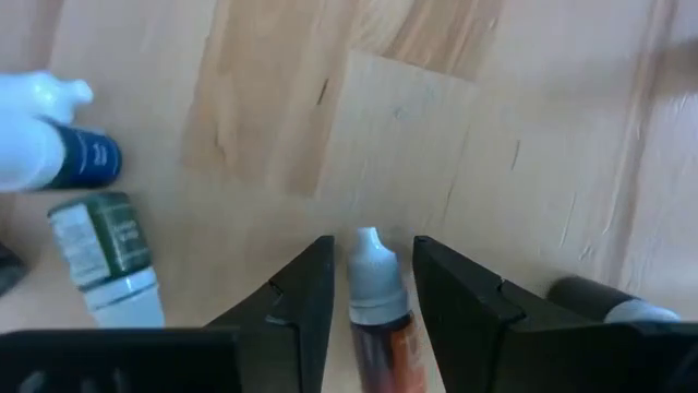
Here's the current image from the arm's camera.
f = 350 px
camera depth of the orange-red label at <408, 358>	10.3 centimetres
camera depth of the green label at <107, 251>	9.1 centimetres
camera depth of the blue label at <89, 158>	9.2 centimetres
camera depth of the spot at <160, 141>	11.0 centimetres
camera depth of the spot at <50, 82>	9.6 centimetres
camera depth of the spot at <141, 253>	9.8 centimetres
